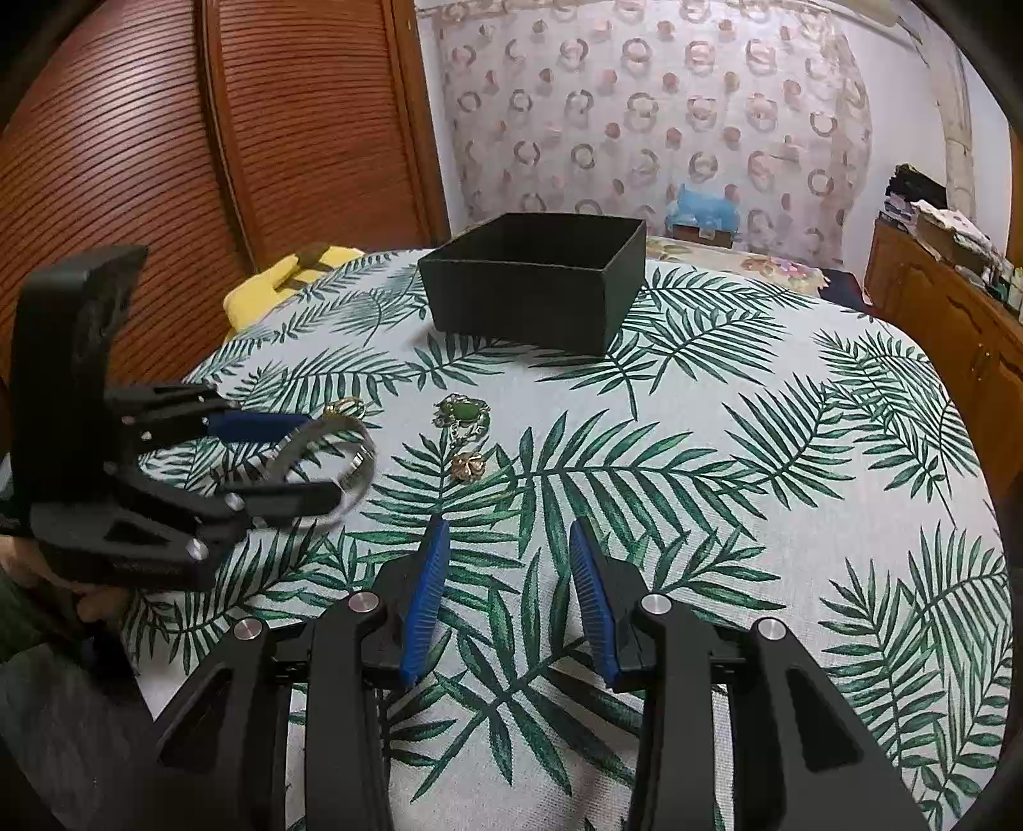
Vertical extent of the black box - 5.7 centimetres
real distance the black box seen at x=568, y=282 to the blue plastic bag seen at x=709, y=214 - 194.5 centimetres
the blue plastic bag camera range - 156.5 centimetres
